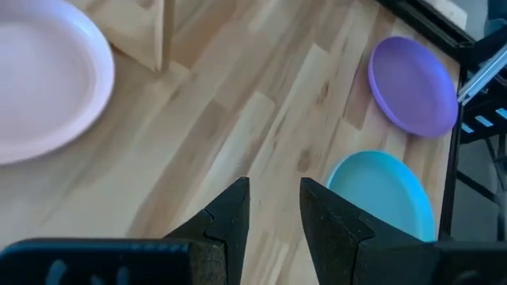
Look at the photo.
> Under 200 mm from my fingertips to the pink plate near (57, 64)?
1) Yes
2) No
2)
